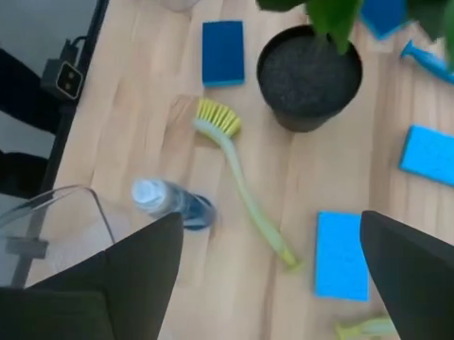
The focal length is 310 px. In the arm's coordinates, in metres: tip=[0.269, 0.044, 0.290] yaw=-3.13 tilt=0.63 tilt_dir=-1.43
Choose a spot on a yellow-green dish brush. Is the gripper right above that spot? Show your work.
Yellow-green dish brush: at (217, 122)
Where the gripper would land: (274, 246)
Error right in the picture ≈ -0.074 m
Error up in the picture ≈ 0.164 m
Picture right, in the arm's axes = (cos(yaw), sin(yaw)) = (cos(-3.13), sin(-3.13)) = (-1.000, -0.012)
Picture up, in the arm's axes = (-sin(yaw), cos(yaw)) = (0.012, -1.000)
Move = error right * picture right + error up * picture up = -0.074 * (-1.000, -0.012) + 0.164 * (0.012, -1.000) = (0.076, -0.163) m
Goal = tip + move = (0.269, 0.044) + (0.076, -0.163) = (0.345, -0.119) m
Length of the move = sqrt(0.076^2 + (-0.163)^2) = 0.180 m
Lined up (within 0.02 m)? 0.180 >= 0.02, so no
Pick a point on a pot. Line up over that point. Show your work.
Pot: at (307, 76)
Where the gripper would land: (274, 246)
Error right in the picture ≈ 0.044 m
Error up in the picture ≈ 0.195 m
Picture right, in the arm's axes = (cos(yaw), sin(yaw)) = (cos(-3.13), sin(-3.13)) = (-1.000, -0.012)
Picture up, in the arm's axes = (-sin(yaw), cos(yaw)) = (0.012, -1.000)
Move = error right * picture right + error up * picture up = 0.044 * (-1.000, -0.012) + 0.195 * (0.012, -1.000) = (-0.042, -0.196) m
Goal = tip + move = (0.269, 0.044) + (-0.042, -0.196) = (0.227, -0.152) m
Length of the move = sqrt((-0.042)^2 + (-0.196)^2) = 0.200 m
Lined up to begin with (within 0.02 m)? 0.200 >= 0.02, so no
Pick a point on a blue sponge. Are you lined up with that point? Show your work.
Blue sponge: at (446, 159)
Where the gripper would land: (274, 246)
Error right in the picture ≈ 0.227 m
Error up in the picture ≈ 0.109 m
Picture right, in the arm's axes = (cos(yaw), sin(yaw)) = (cos(-3.13), sin(-3.13)) = (-1.000, -0.012)
Picture up, in the arm's axes = (-sin(yaw), cos(yaw)) = (0.012, -1.000)
Move = error right * picture right + error up * picture up = 0.227 * (-1.000, -0.012) + 0.109 * (0.012, -1.000) = (-0.226, -0.112) m
Goal = tip + move = (0.269, 0.044) + (-0.226, -0.112) = (0.043, -0.068) m
Length of the move = sqrt((-0.226)^2 + (-0.112)^2) = 0.252 m
Lined up (within 0.02 m)? 0.252 >= 0.02, so no
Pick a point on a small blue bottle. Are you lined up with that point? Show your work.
Small blue bottle: at (160, 197)
Where the gripper would land: (274, 246)
Error right in the picture ≈ -0.098 m
Error up in the picture ≈ 0.036 m
Picture right, in the arm's axes = (cos(yaw), sin(yaw)) = (cos(-3.13), sin(-3.13)) = (-1.000, -0.012)
Picture up, in the arm's axes = (-sin(yaw), cos(yaw)) = (0.012, -1.000)
Move = error right * picture right + error up * picture up = -0.098 * (-1.000, -0.012) + 0.036 * (0.012, -1.000) = (0.098, -0.035) m
Goal = tip + move = (0.269, 0.044) + (0.098, -0.035) = (0.367, 0.009) m
Length of the move = sqrt(0.098^2 + (-0.035)^2) = 0.104 m
Lined up (within 0.02 m)? 0.104 >= 0.02, so no
